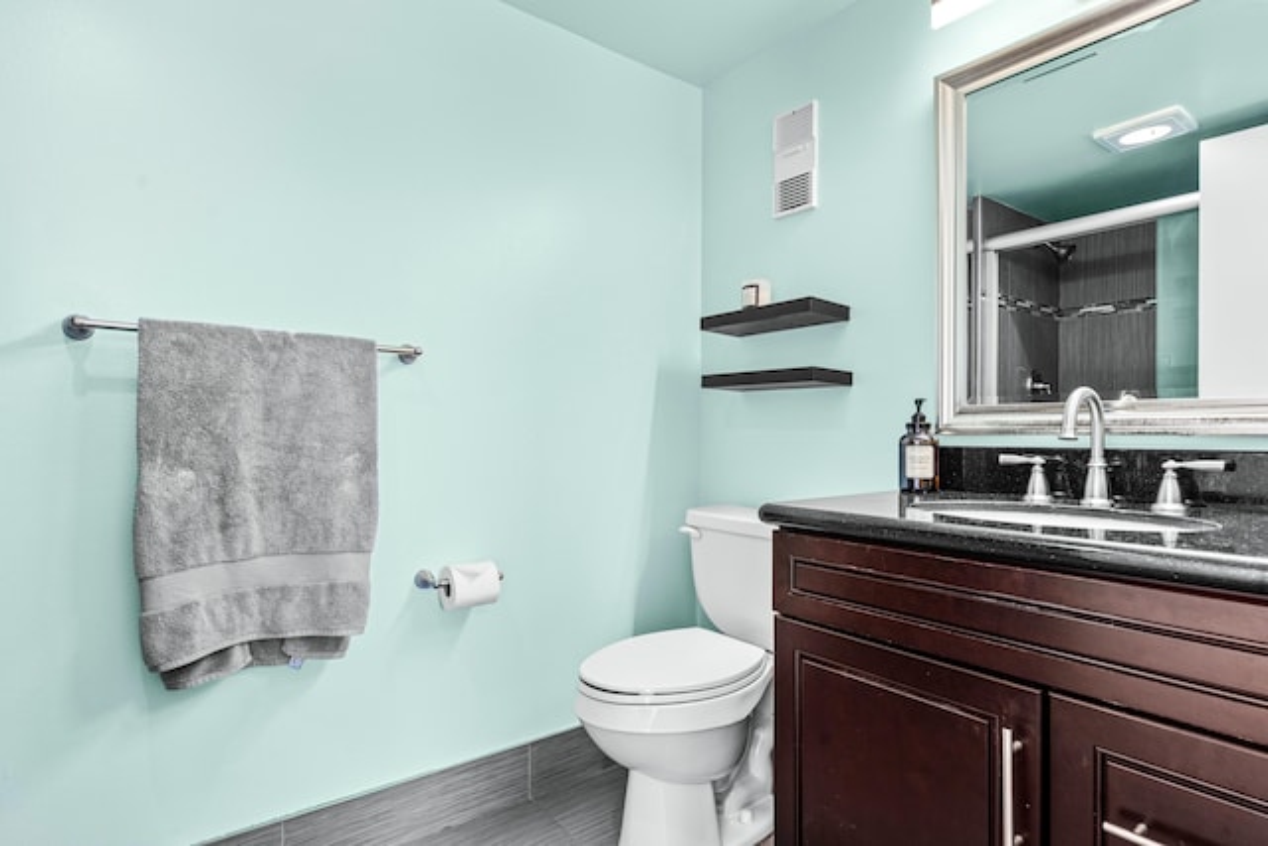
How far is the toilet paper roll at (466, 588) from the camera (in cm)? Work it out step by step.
Edges: (439, 585), (502, 585)
Physical size ≈ 15.9 cm
Size in the image = 502 - 439 = 63 px
Focal length ≈ 690 px
Distance from the camera = focal length × physical size / size in the image = 690 × 15.9 / 63 = 174.1 cm
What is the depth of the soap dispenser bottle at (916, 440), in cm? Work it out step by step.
Edges: (918, 398), (918, 494)
Physical size ≈ 22.2 cm
Size in the image = 494 - 398 = 96 px
Distance from the camera = focal length × physical size / size in the image = 690 × 22.2 / 96 = 159.6 cm
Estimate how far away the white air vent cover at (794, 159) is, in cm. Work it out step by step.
Edges: (795, 109), (794, 213)
Physical size ≈ 30.5 cm
Size in the image = √((795 - 794)² + (213 - 109)²) = 104 px
Distance from the camera = focal length × physical size / size in the image = 690 × 30.5 / 104 = 202.4 cm
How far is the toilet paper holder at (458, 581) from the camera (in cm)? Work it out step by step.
Edges: (415, 586), (504, 576)
Physical size ≈ 22.5 cm
Size in the image = √((504 - 415)² + (586 - 576)²) = 90 px
Distance from the camera = focal length × physical size / size in the image = 690 × 22.5 / 90 = 172.5 cm
